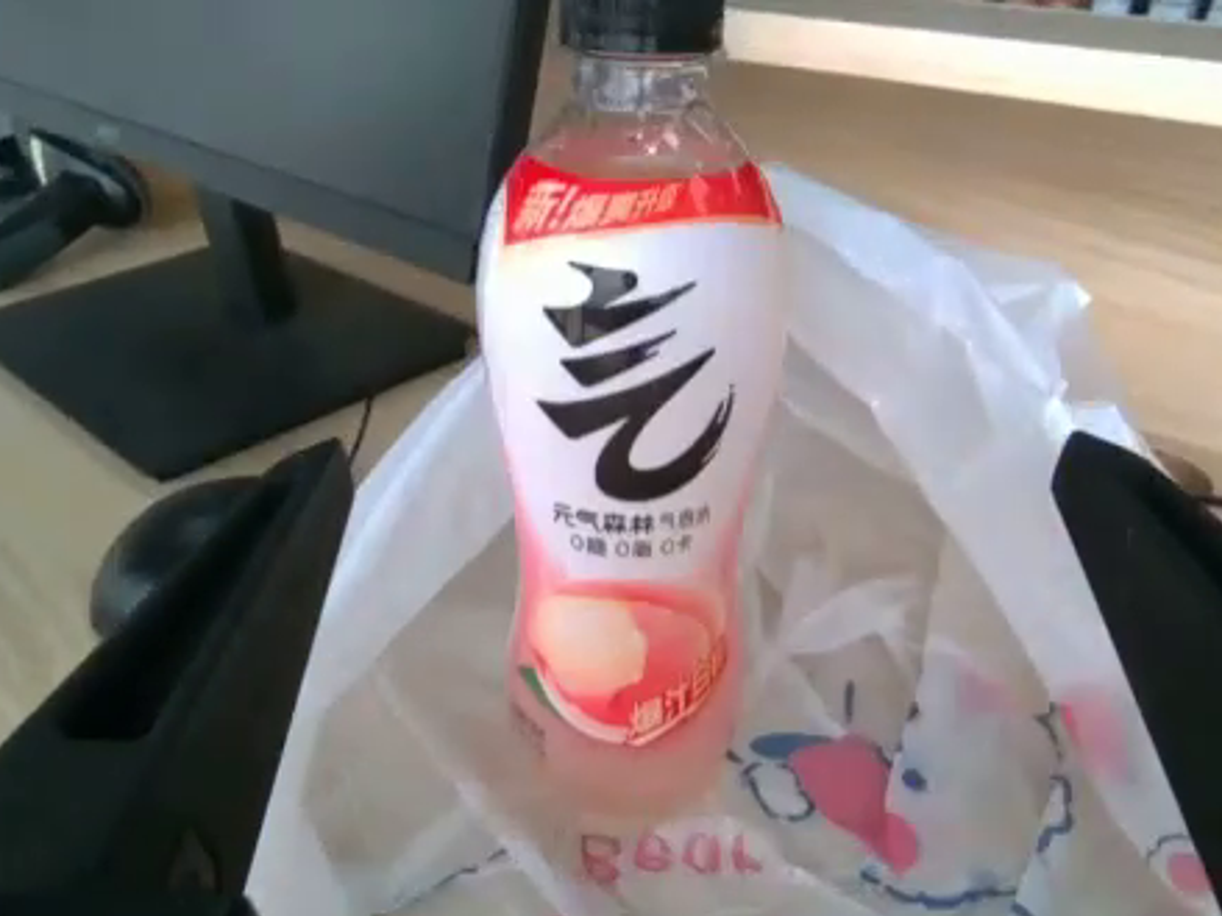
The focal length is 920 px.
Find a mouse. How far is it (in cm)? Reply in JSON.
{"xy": [176, 527], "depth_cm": 31.3}
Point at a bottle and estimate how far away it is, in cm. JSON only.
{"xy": [633, 240], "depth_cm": 15.9}
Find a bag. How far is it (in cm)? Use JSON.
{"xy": [936, 819], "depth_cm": 24.8}
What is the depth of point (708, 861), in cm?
23.7
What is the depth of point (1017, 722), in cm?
26.7
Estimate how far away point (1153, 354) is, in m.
0.417
